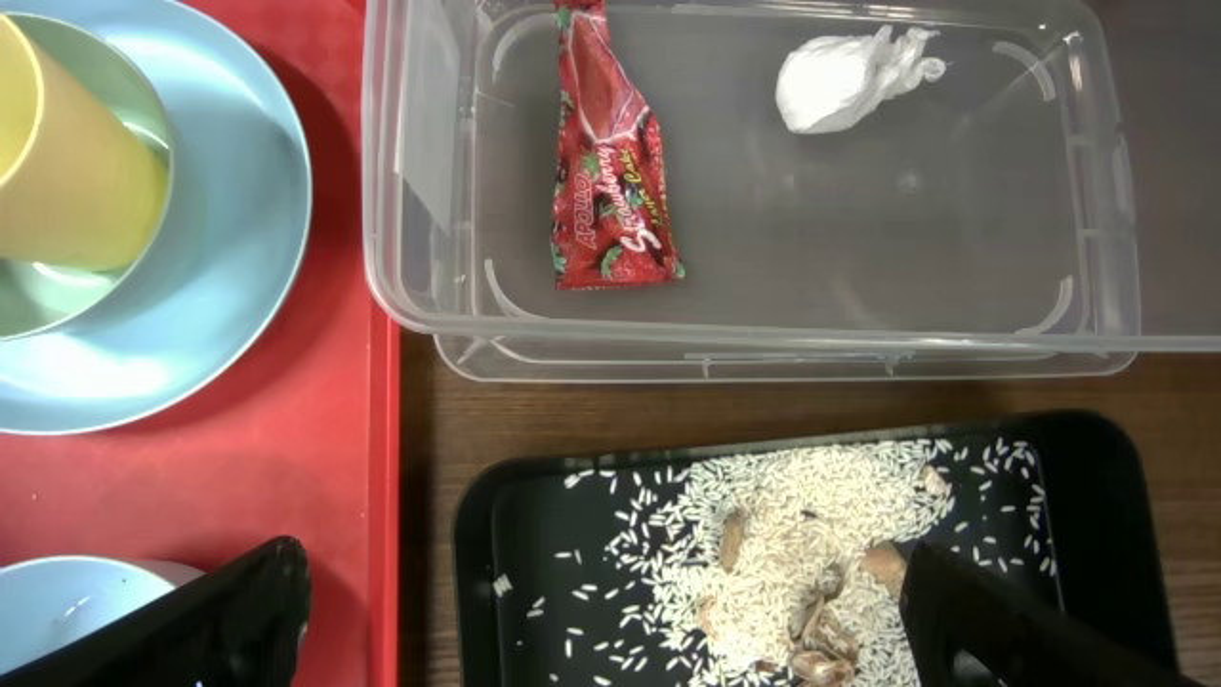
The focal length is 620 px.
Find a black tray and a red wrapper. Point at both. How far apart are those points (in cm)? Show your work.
Black tray: pixel (477, 535), depth ≈ 25.4 cm
Red wrapper: pixel (615, 176), depth ≈ 26.7 cm
Offset in the image plane ≈ 16.1 cm
Depth offset = 26.7 - 25.4 = 1.3 cm
Straight-line distance = sqrt(offset in the image plane^2 + depth offset^2) = sqrt(16.1^2 + 1.3^2) = 16.2 cm
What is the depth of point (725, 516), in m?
0.270
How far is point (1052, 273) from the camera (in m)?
0.297
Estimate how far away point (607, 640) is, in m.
0.259
